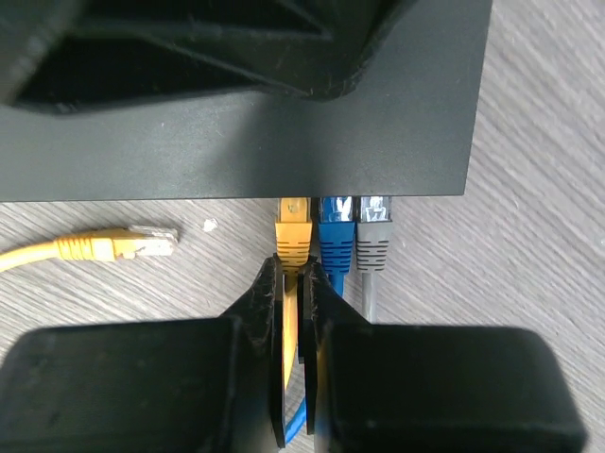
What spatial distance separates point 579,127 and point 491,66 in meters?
0.046

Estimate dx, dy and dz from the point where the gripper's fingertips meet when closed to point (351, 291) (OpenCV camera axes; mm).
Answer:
(24, 11, 16)

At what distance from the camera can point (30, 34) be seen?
0.115 feet

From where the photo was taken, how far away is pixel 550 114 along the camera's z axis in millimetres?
143

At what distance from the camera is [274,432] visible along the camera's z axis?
0.098m

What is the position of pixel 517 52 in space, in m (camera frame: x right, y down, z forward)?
(0.078, -0.064, 0.134)

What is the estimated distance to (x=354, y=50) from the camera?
0.244 ft

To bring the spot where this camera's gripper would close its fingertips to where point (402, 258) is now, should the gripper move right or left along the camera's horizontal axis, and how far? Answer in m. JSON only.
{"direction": "right", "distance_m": 0.046}

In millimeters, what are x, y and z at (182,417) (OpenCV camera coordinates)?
(-12, 19, 36)

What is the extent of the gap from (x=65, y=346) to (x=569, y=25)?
175mm

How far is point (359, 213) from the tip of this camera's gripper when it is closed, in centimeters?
3.5

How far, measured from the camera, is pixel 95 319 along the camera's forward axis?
0.165m

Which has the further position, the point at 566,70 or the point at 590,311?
the point at 590,311

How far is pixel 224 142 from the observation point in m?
0.115

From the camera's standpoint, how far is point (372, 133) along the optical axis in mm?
116

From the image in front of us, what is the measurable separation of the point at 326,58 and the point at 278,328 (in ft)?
0.222

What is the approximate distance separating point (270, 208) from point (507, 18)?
111mm

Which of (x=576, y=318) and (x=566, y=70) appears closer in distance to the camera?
(x=566, y=70)

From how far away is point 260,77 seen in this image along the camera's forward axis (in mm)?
81

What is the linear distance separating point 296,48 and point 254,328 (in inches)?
2.28

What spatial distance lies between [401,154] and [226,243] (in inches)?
3.12

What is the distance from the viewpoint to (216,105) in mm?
111

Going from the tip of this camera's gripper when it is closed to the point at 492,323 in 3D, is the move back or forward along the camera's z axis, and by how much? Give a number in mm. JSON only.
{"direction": "forward", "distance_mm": 27}

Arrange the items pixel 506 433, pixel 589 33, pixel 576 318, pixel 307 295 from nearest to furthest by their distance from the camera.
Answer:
pixel 506 433 → pixel 307 295 → pixel 589 33 → pixel 576 318

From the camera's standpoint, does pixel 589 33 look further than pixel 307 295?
Yes

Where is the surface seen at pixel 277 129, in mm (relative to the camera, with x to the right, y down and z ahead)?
(-8, -30, 114)

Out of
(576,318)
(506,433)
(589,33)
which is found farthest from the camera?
(576,318)
